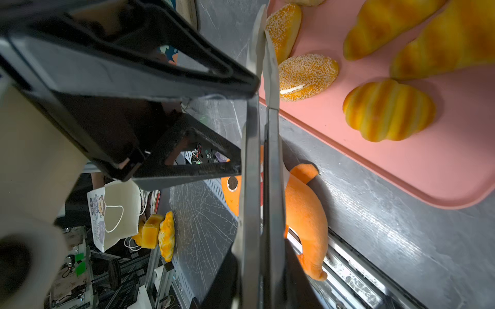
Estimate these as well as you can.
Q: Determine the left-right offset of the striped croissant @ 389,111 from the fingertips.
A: right by 14.4 cm
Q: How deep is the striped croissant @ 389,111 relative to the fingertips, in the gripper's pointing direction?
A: 12.4 cm
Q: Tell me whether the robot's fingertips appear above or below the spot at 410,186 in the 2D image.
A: below
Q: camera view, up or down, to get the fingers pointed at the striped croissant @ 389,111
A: up
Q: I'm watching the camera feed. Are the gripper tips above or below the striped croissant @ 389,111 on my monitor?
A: below
